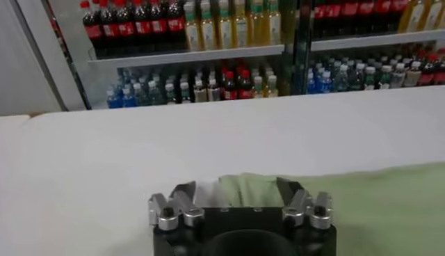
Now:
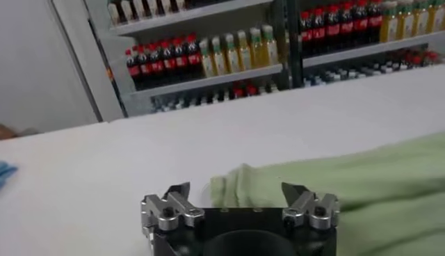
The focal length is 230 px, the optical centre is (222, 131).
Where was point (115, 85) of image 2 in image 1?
[65, 48]
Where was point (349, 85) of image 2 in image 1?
[424, 101]
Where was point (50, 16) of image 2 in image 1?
out of view
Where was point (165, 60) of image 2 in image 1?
[137, 22]
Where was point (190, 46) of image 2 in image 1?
[172, 8]
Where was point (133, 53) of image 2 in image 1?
[94, 8]
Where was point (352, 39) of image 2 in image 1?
[369, 23]
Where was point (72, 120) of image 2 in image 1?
[16, 85]
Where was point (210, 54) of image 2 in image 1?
[196, 21]
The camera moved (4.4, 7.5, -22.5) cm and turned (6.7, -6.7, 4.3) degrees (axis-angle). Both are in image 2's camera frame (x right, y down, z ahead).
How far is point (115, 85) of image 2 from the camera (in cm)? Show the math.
Same point in image 1: (65, 48)
Lens distortion: small
Without the rotation = (65, 48) rotated by (-6.7, 6.7, -4.3) degrees = (101, 92)
Disparity in x = 101 - 115 = -14 px
Pixels from centre = 101 - 222 = -121 px
Depth = (focal length * move right - pixels from centre * move ahead) / disparity = (230 * 4.4 - (-121) * (-22.5)) / (-14) = (1012 - 2722.5) / (-14) = -1710.5 / (-14) = 122.2 cm
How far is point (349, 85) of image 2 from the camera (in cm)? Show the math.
Same point in image 1: (424, 101)
Lens distortion: small
Without the rotation = (424, 101) rotated by (-6.7, 6.7, -4.3) degrees = (472, 108)
Disparity in x = 472 - 349 = 123 px
Pixels from centre = 472 - 222 = 250 px
Depth = (focal length * move right - pixels from centre * move ahead) / disparity = (230 * 4.4 - 250 * (-22.5)) / 123 = (1012 - (-5625)) / 123 = 6637 / 123 = 54.0 cm
